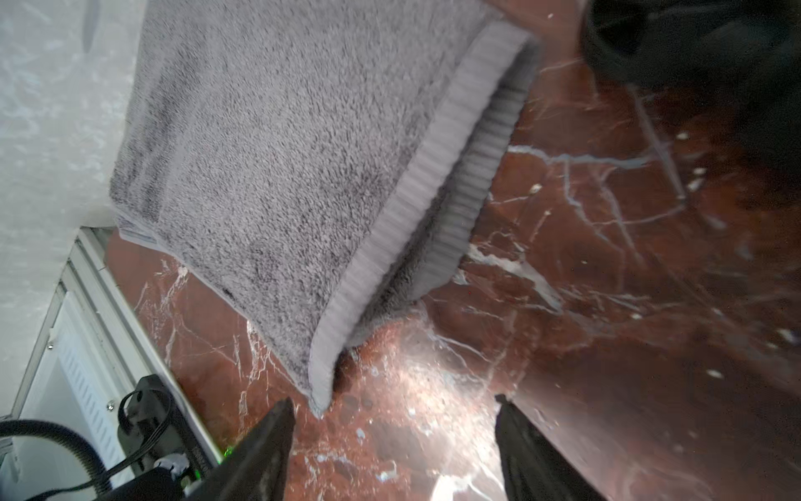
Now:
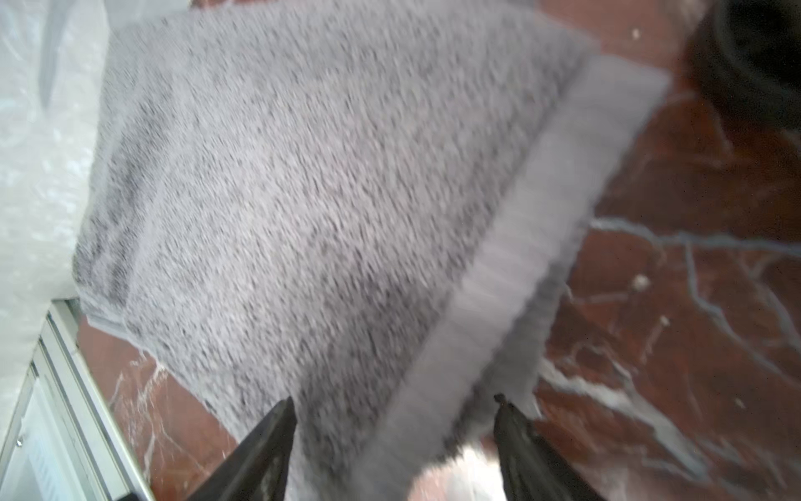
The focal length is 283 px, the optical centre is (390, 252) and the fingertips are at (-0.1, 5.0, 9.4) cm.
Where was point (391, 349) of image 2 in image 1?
[362, 212]
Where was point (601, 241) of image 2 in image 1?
[514, 161]
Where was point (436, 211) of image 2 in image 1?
[395, 120]
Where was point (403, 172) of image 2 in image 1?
[376, 95]
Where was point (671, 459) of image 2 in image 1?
[542, 301]
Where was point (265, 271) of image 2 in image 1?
[278, 172]
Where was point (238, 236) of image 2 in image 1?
[257, 151]
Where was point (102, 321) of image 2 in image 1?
[133, 234]
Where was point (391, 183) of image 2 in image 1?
[369, 103]
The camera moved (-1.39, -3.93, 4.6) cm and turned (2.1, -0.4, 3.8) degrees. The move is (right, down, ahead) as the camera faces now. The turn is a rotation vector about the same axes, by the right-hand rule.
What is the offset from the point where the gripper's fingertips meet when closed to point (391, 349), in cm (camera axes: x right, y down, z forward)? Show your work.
Same point in image 1: (362, 212)
Lens distortion: small, but non-square pixels can throw off triangulation
Depth ≈ 8.8 cm
Right of the camera ≈ 0.1 cm
Down from the camera ≈ 2.8 cm
Offset = (right, down, depth) − fingertips = (0.1, 2.8, 8.8) − (-0.1, 5.0, 9.4) = (0.2, -2.2, -0.6) cm
If I closed now, would that point be between the fingertips? no
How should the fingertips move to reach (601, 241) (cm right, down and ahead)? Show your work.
Same point in image 1: (514, 161)
Lens distortion: small
With the camera's turn undone = (514, 161) rotated by (-2.1, 0.4, -3.8) degrees = (509, 164)
Disparity in x = 509 − 601 = -92 px
Pixels from centre = 509 − 390 = 119 px
Depth = (focal length × move right − pixels from centre × move ahead) ÷ disparity = (283 × (-1.39) − 119 × 4.6) ÷ (-92) = (-393.37 − 547.4) ÷ (-92) = -940.77 ÷ (-92) = 10.2 cm
Right of the camera = (x − centre x) × depth ÷ focal length = (601 − 390) × 10.2 ÷ 283 = 7.6 cm
Down from the camera = (y − centre y) × depth ÷ focal length = (241 − 252) × 10.2 ÷ 283 = -0.4 cm
Offset = (right, down, depth) − fingertips = (7.6, -0.4, 10.2) − (-0.1, 5.0, 9.4) = (7.7, -5.4, 0.8) cm
If I closed now, would that point be between the fingertips? no
